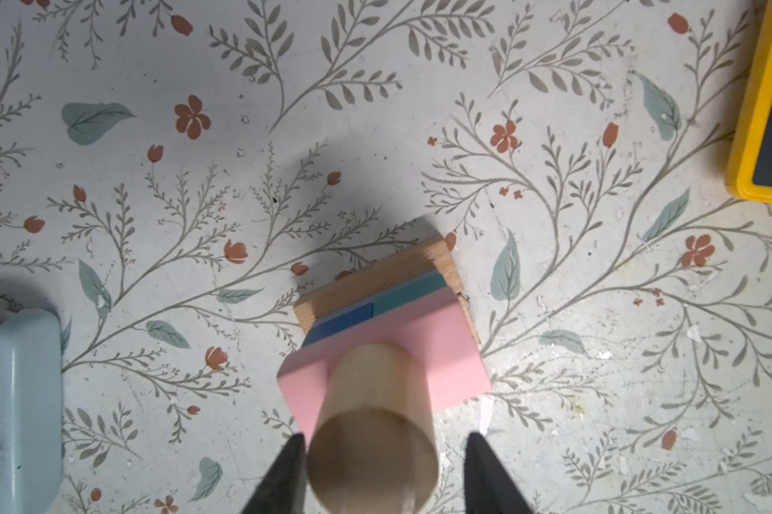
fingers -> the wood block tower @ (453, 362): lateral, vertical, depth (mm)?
right 22 millimeters, then up 5 millimeters, then forward 26 millimeters
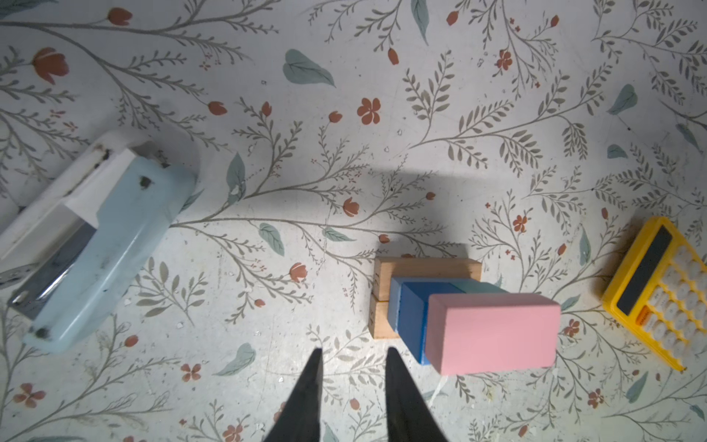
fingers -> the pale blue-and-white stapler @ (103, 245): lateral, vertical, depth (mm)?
left 117 millimeters, then up 26 millimeters, then forward 40 millimeters
